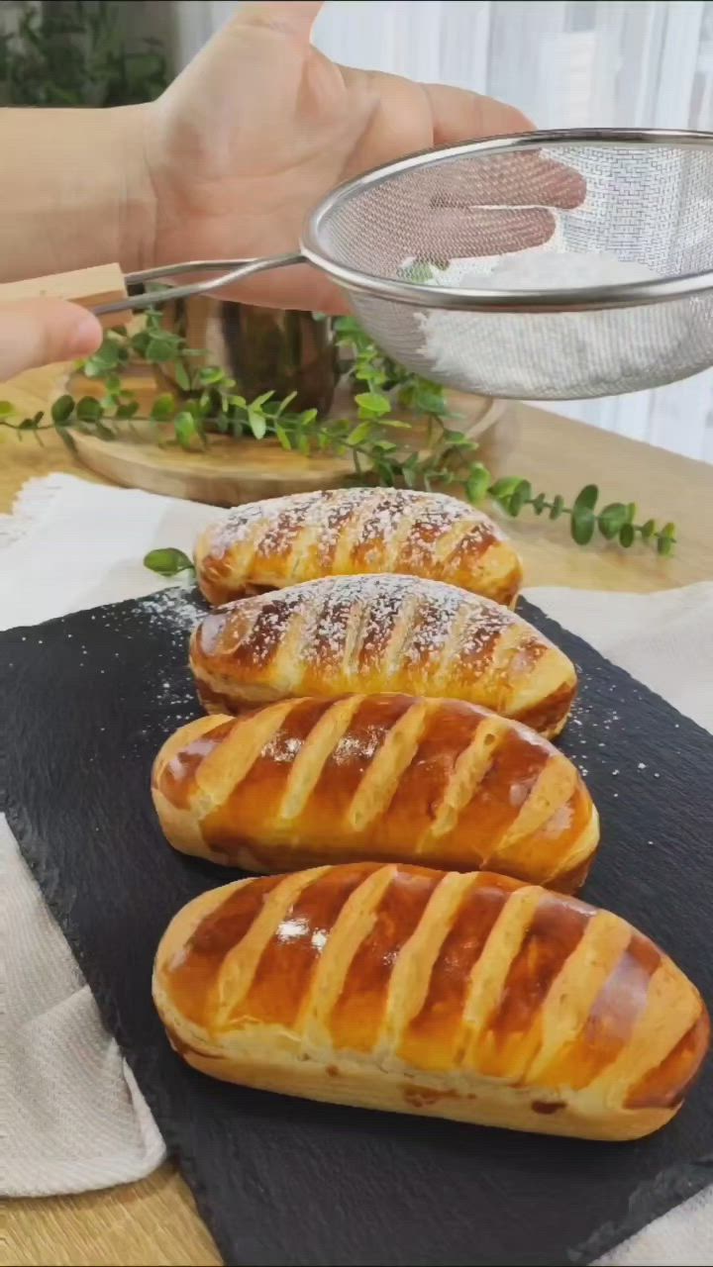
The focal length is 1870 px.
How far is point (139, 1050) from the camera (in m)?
0.552
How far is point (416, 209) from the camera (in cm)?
70.5
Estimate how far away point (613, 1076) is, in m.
0.517
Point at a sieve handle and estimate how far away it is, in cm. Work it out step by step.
Position in the image: (193, 288)
Endpoints: (91, 308), (302, 254)
Span in the image = √((302 − 91)² + (308 − 254)²) = 218 px
Actual span ≈ 7.2 cm
Depth = focal length × actual span ÷ span in the image = 1870 × 7.2 ÷ 218 = 61.8 cm
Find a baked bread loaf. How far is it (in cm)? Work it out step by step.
Position in the image: (432, 1000)
Endpoints: (157, 958), (705, 1041)
Span in the image = √((705 − 157)² + (1041 − 958)²) = 554 px
Actual span ≈ 15.7 cm
Depth = focal length × actual span ÷ span in the image = 1870 × 15.7 ÷ 554 = 53.0 cm
